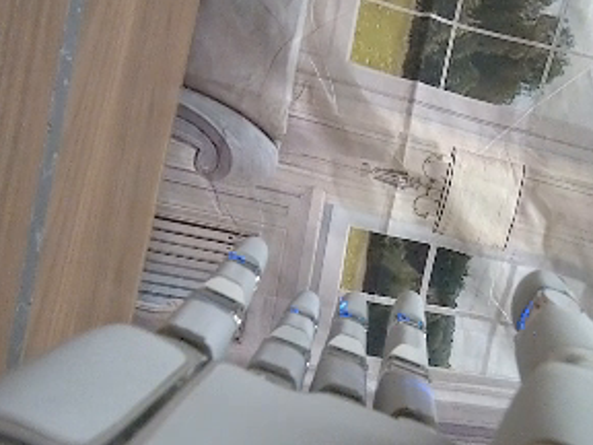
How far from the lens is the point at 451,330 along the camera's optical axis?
2.122 feet

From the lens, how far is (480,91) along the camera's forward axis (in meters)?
0.605

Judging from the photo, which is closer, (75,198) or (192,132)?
(75,198)

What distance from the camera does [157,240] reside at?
62.6 cm

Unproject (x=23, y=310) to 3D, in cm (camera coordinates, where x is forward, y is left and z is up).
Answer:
(34.8, 18.5, -5.9)

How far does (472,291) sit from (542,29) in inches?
13.01

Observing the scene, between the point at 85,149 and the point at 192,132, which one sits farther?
the point at 192,132

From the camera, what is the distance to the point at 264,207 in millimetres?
629

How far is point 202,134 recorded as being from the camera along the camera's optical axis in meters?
0.624

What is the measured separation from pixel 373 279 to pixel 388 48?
0.920ft

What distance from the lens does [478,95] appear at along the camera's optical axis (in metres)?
0.606

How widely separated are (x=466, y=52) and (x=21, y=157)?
0.512m

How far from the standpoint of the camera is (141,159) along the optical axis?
20.41 inches

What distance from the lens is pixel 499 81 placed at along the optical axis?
1.965 ft

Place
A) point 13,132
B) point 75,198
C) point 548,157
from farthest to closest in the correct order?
point 548,157
point 75,198
point 13,132

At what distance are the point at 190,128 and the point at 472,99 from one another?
368 millimetres

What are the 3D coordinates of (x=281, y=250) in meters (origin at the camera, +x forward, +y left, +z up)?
(0.631, 0.016, -0.038)

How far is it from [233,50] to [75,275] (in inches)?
12.99

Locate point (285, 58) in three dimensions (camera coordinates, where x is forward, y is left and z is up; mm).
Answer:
(619, 8, 187)

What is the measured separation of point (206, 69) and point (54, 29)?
0.305 metres

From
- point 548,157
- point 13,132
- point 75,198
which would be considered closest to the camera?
point 13,132

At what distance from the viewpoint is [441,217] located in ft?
2.050

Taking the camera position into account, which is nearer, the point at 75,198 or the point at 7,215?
the point at 7,215
